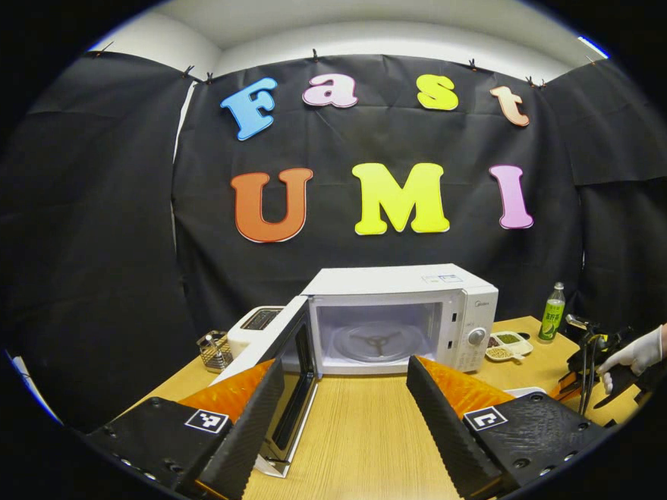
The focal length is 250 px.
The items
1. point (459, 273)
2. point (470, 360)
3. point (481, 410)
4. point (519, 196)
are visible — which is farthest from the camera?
point (519, 196)

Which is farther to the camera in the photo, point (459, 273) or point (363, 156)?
point (363, 156)

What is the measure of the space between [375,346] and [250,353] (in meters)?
0.41

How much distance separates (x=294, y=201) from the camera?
33.01 inches

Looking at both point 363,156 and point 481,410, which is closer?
point 481,410

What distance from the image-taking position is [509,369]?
0.41 metres

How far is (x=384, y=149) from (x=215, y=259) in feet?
2.58

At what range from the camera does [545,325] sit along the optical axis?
1.528 feet

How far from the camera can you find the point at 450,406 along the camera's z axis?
0.250 ft

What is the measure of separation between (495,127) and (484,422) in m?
1.15

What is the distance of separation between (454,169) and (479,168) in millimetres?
111

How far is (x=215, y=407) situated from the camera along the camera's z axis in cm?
7.9

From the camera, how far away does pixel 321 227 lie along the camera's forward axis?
84.2 cm

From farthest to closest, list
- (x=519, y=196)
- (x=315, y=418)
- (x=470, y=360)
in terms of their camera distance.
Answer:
(x=519, y=196) > (x=470, y=360) > (x=315, y=418)

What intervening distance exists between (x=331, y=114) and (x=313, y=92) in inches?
6.18

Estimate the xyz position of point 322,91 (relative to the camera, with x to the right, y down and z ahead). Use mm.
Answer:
(-63, -760, 818)

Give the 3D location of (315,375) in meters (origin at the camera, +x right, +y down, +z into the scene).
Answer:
(-0.047, 0.324, 0.484)

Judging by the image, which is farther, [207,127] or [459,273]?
[207,127]

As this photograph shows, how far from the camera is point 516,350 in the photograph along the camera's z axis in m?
0.47

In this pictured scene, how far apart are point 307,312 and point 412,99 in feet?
3.29

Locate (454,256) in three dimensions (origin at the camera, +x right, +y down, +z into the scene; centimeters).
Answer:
(44.0, 2.3, 80.9)

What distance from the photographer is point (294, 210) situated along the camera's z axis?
0.84 metres

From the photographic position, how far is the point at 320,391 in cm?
45.4
